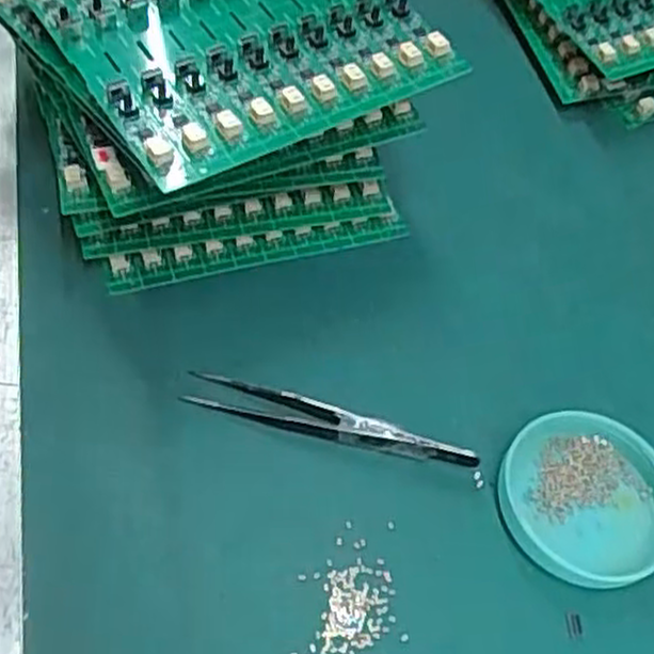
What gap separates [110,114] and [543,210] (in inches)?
8.71

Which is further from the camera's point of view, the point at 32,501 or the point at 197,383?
the point at 197,383

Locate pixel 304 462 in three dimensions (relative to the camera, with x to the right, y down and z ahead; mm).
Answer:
(-9, 52, 323)

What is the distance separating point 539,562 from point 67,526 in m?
0.17

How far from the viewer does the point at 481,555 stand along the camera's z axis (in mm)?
314

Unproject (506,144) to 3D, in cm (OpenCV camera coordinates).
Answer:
(9.3, -9.5, 43.3)

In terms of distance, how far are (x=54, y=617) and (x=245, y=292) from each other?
15.3 centimetres

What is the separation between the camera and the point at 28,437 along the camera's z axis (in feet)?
1.02

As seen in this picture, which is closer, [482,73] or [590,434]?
[590,434]

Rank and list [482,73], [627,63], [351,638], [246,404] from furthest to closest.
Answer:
1. [482,73]
2. [627,63]
3. [246,404]
4. [351,638]

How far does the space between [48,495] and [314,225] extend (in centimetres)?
16.4

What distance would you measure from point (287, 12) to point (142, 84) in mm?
78

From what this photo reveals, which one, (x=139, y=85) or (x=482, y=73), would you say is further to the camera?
(x=482, y=73)

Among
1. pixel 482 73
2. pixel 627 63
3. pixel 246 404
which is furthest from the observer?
pixel 482 73

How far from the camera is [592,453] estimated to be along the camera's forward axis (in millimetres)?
339

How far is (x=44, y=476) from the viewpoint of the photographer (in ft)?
1.00

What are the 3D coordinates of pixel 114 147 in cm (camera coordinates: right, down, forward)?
(-8.3, -7.0, 31.5)

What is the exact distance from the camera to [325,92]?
31.4 cm

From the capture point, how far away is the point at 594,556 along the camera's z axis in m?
0.32

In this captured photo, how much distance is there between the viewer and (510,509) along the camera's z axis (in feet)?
1.06

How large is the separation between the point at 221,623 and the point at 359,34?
23.5 centimetres

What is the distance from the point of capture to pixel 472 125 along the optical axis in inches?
17.45

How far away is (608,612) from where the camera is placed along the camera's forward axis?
12.06 inches
